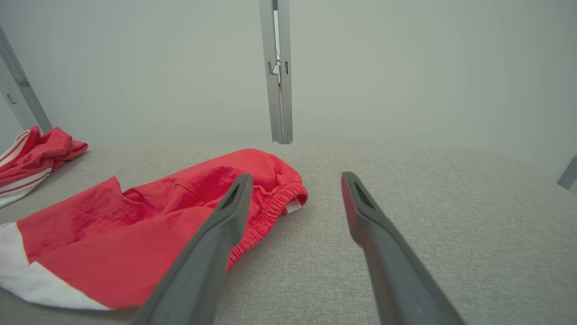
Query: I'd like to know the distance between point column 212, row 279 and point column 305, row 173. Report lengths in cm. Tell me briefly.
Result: The distance from point column 212, row 279 to point column 305, row 173 is 29.4 cm.
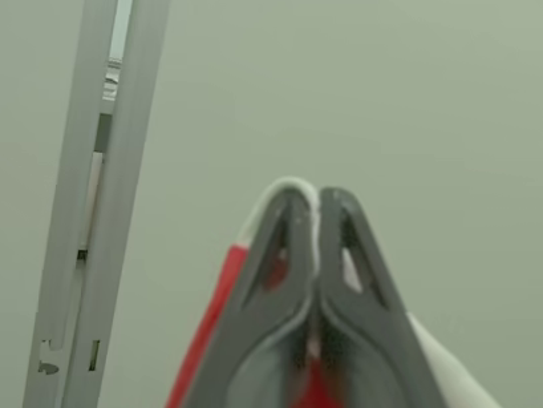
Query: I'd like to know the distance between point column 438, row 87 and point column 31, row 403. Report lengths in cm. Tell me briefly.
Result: The distance from point column 438, row 87 to point column 31, row 403 is 64.2 cm.
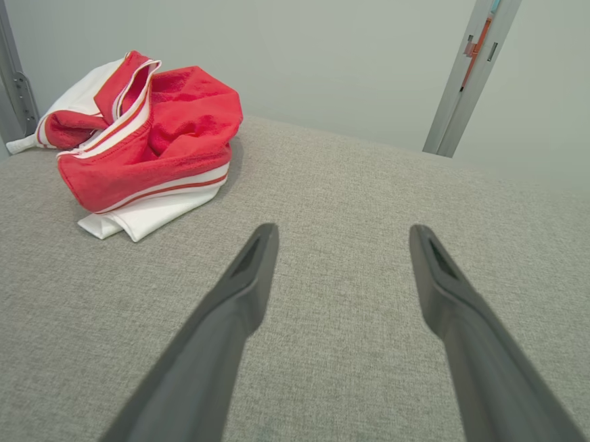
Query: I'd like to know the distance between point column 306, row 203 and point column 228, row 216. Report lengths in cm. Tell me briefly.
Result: The distance from point column 306, row 203 to point column 228, row 216 is 6.8 cm.
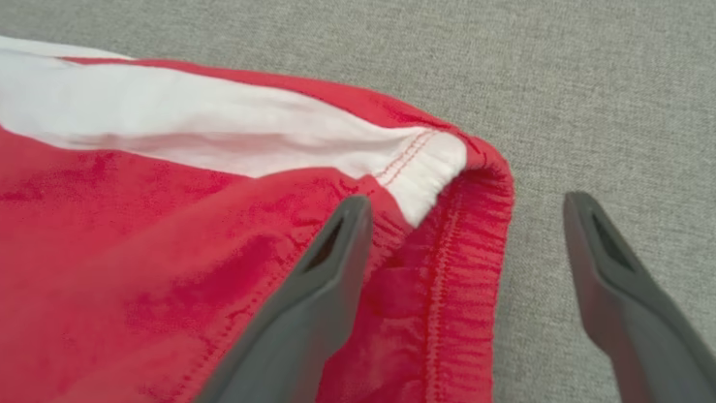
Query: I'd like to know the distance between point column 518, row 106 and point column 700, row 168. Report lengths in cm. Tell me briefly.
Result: The distance from point column 518, row 106 to point column 700, row 168 is 7.1 cm.
